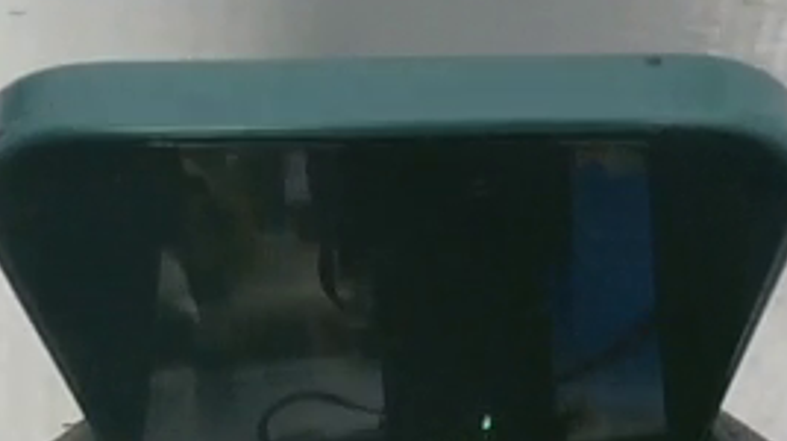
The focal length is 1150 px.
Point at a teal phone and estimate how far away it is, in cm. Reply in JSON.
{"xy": [397, 324], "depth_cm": 11.0}
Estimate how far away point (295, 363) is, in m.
0.115
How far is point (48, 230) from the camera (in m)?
0.096
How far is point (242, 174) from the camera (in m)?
0.092
